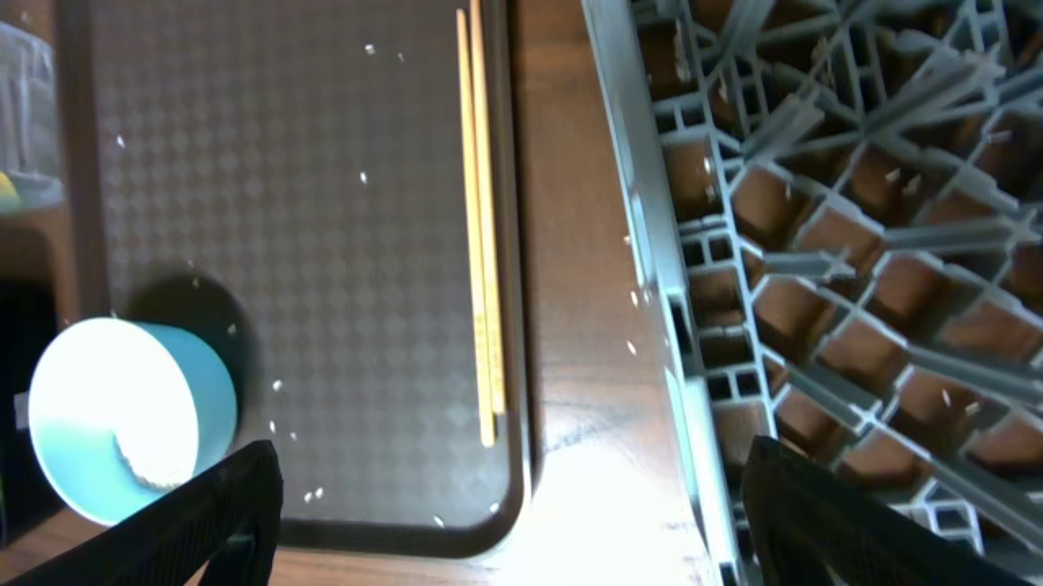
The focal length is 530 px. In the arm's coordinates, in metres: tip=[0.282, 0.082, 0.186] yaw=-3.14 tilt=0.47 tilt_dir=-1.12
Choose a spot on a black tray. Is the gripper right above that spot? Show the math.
Black tray: at (240, 100)
Spot straight below the gripper: (597, 352)
Offset right in the picture ≈ -0.218 m
Offset up in the picture ≈ 0.150 m
Picture right, in the arm's axes = (cos(yaw), sin(yaw)) = (cos(-3.14), sin(-3.14)) = (-1.000, -0.002)
Picture up, in the arm's axes = (-sin(yaw), cos(yaw)) = (0.002, -1.000)
Move = offset right × picture right + offset up × picture up = -0.218 × (-1.000, -0.002) + 0.150 × (0.002, -1.000) = (0.218, -0.150) m
Target = tip + move = (0.282, 0.082) + (0.218, -0.150) = (0.500, -0.068) m
Distance to move = √(0.218² + (-0.150)²) = 0.265 m
Lined up (within 0.02 m)? 0.265 ≥ 0.02, so no
